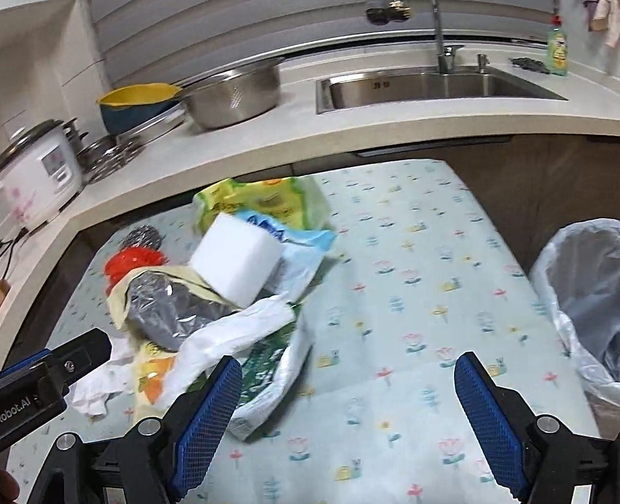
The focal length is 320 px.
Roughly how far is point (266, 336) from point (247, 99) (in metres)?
0.579

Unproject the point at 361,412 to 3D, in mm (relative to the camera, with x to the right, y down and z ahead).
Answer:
(36, 120, 219)

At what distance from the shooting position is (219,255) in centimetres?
30.5

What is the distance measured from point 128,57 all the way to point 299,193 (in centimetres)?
106.8

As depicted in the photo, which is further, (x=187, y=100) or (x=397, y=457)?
(x=187, y=100)

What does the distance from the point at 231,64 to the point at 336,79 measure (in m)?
0.367

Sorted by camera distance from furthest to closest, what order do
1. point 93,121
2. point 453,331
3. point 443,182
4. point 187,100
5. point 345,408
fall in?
point 93,121
point 187,100
point 443,182
point 453,331
point 345,408

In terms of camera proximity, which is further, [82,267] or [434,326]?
[82,267]

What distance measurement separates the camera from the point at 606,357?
1.149ft

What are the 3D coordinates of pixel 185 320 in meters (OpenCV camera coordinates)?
(-0.115, 0.060, 0.279)

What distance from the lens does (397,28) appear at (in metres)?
0.867

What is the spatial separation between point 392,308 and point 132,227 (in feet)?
1.796

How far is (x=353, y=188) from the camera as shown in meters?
0.470

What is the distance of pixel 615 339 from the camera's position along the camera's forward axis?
32.7cm

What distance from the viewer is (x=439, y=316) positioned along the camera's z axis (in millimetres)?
266

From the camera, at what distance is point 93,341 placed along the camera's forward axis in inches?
5.52

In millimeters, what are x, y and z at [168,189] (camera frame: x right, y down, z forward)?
(-264, -117, 556)

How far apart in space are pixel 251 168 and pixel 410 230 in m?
0.301

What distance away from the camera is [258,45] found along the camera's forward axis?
0.911 metres

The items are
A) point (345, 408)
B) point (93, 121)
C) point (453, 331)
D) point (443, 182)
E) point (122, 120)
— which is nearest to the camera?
point (345, 408)

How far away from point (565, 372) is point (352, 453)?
18.1cm

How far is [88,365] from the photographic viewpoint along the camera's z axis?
13.2 centimetres
